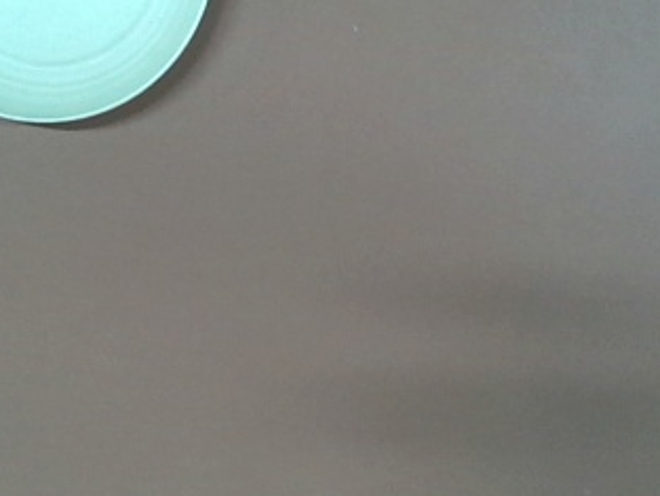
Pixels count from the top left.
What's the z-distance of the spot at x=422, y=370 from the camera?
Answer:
Roughly 59.6 cm
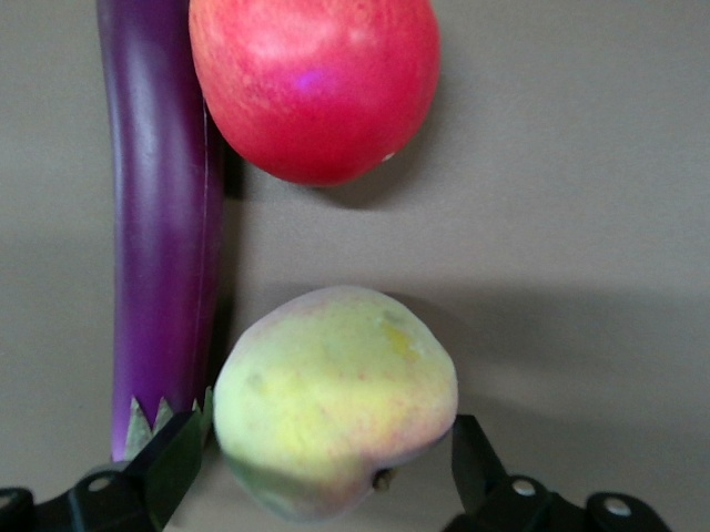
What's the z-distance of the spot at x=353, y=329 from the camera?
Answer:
Roughly 12.4 cm
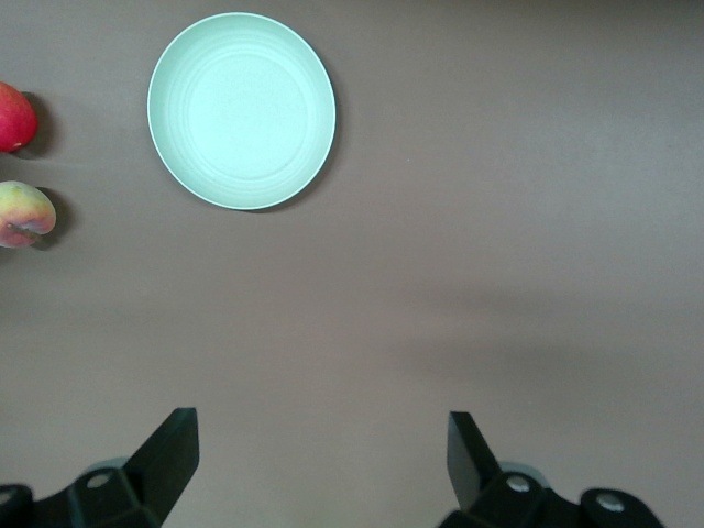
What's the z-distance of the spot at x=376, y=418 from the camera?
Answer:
Roughly 60.6 cm
